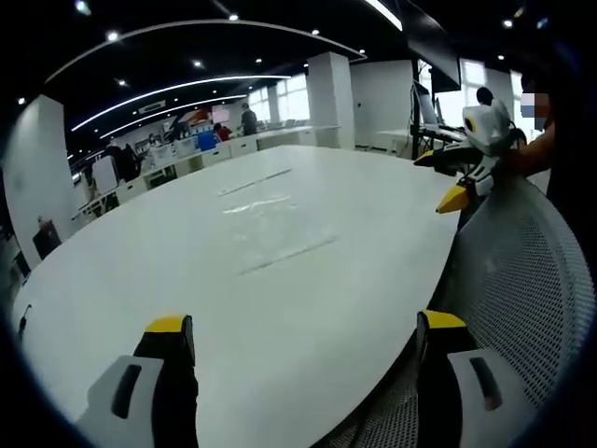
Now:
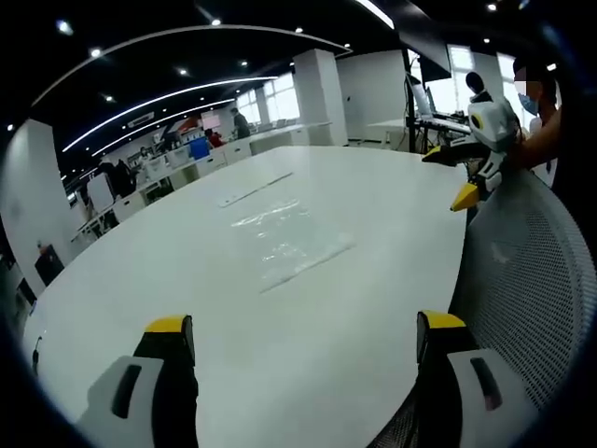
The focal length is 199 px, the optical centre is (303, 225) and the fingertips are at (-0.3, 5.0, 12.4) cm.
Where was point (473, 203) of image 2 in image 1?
[461, 206]
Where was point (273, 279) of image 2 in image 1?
[253, 263]
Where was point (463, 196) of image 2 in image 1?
[450, 198]
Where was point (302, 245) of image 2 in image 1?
[286, 235]
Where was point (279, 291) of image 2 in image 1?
[257, 276]
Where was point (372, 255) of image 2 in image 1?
[353, 249]
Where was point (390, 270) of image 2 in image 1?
[369, 265]
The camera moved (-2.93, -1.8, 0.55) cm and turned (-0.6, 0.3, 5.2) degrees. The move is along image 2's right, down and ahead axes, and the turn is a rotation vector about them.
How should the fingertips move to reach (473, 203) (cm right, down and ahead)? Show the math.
Same point in image 1: (461, 206)
Lens distortion: too large to triangulate
Depth by eye ~ 19.5 cm
Right of the camera ~ 23.1 cm
Down from the camera ~ -2.9 cm
From the fingertips = (right, down, depth) - fingertips = (23.1, -2.9, 19.5) - (-0.3, 5.0, 12.4) = (23.4, -7.9, 7.1) cm
Would closing now pinch that exact spot? no
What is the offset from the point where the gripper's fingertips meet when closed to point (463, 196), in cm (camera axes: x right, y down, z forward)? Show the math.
Same point in image 1: (450, 198)
Lens distortion: too large to triangulate
Depth by eye ~ 19.7 cm
Right of the camera ~ 21.0 cm
Down from the camera ~ -3.8 cm
From the fingertips = (right, down, depth) - fingertips = (21.0, -3.8, 19.7) - (-0.3, 5.0, 12.4) = (21.3, -8.8, 7.3) cm
Would closing now pinch that exact spot? no
